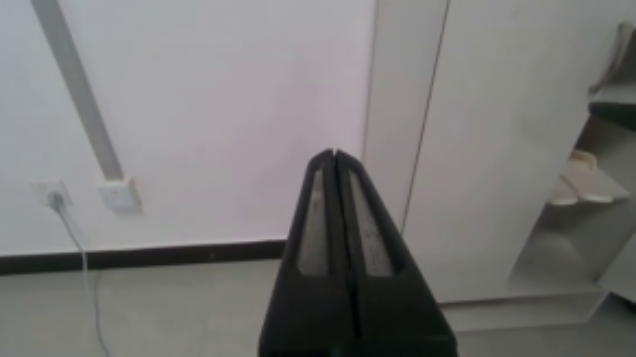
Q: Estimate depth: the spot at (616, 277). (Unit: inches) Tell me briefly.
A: 30.1 inches from the camera.
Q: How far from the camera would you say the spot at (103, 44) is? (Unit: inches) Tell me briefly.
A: Approximately 24.8 inches.
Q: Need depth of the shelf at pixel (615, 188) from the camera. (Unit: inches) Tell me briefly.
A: Depth: 28.8 inches.
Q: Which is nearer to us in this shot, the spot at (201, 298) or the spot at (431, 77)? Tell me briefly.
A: It looks like the spot at (431, 77) is nearer.
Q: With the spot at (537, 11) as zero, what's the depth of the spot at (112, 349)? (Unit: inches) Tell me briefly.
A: About 14.0 inches further away.
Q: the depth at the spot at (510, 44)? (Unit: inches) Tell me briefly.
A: Somewhere near 17.5 inches.
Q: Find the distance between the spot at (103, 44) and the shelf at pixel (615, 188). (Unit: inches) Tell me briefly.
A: Somewhere around 39.1 inches.
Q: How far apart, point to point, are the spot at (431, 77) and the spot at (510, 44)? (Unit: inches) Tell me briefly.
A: 3.9 inches
